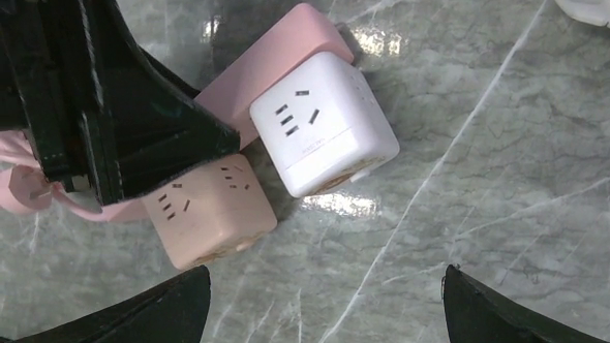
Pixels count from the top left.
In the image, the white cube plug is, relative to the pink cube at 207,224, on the right.
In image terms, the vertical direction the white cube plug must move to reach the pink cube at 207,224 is down.
